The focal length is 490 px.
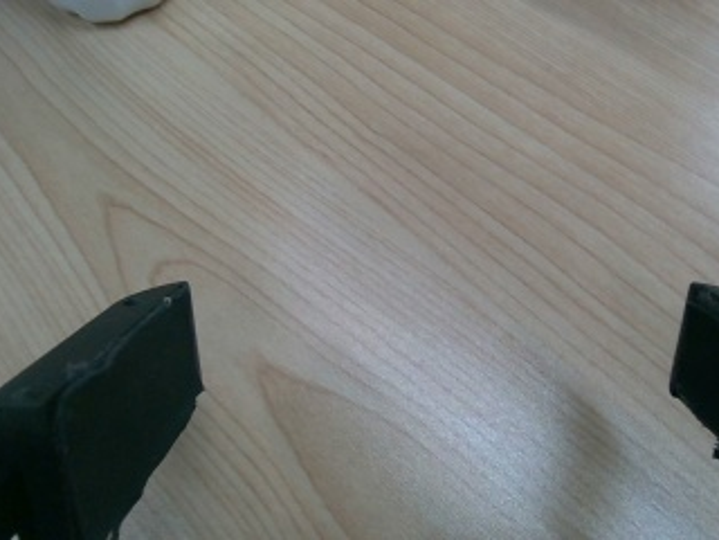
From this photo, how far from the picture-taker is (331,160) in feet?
0.502

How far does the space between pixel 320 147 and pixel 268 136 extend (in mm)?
17

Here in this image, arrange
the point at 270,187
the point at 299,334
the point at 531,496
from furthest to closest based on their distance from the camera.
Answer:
the point at 270,187
the point at 299,334
the point at 531,496

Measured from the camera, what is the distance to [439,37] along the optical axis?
18.2 centimetres

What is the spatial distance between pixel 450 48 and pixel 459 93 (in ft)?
0.079

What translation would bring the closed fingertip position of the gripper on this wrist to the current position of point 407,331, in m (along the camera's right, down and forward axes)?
(-0.004, 0.009, 0.013)

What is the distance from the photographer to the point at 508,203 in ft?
0.468

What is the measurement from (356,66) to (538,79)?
6.5 centimetres

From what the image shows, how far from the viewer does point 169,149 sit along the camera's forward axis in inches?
6.20

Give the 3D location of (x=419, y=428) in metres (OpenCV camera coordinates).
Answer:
(0.014, 0.037, 0.113)

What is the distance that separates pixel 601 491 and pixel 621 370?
0.030 m

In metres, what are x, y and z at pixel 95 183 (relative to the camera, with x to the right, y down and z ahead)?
(-0.079, -0.026, 0.152)

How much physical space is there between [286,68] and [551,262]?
0.113 m

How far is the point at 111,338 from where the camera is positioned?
0.067 m

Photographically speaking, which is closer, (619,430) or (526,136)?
(619,430)

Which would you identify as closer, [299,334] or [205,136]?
[299,334]

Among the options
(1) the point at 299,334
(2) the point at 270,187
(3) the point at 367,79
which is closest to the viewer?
(1) the point at 299,334

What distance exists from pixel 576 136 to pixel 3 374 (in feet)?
0.573

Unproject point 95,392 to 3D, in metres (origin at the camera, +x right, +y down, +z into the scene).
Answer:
(-0.032, 0.015, 0.061)

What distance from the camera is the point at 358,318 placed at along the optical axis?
0.127 meters

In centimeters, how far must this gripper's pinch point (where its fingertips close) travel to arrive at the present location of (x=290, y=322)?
3.7

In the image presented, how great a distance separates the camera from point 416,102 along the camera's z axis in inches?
6.47

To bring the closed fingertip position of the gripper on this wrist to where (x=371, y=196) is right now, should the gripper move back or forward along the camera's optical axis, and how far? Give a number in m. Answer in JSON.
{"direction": "forward", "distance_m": 0.034}

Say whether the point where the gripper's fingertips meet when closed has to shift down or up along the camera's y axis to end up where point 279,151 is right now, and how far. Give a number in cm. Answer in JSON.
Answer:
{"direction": "up", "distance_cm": 4.4}

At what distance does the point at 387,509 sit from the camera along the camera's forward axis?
10.5cm

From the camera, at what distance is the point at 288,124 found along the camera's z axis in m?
0.161

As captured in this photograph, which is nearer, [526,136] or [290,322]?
[290,322]
